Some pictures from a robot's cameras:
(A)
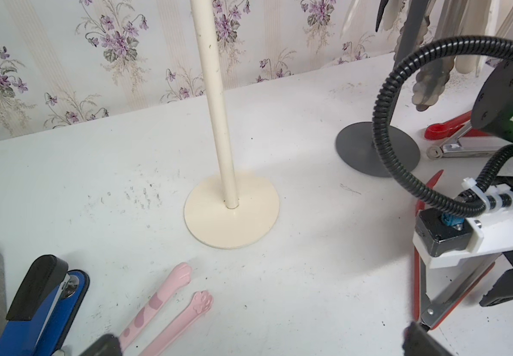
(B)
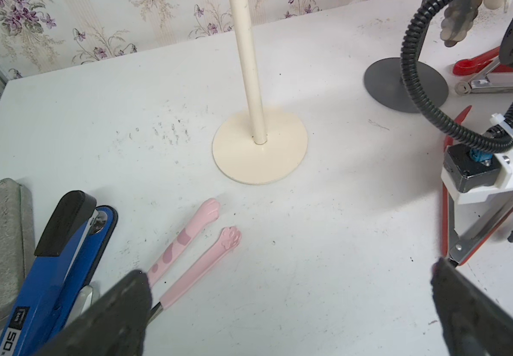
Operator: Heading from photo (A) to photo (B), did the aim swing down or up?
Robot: Down.
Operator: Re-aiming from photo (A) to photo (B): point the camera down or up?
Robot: Down.
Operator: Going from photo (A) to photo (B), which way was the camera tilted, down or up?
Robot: Down.
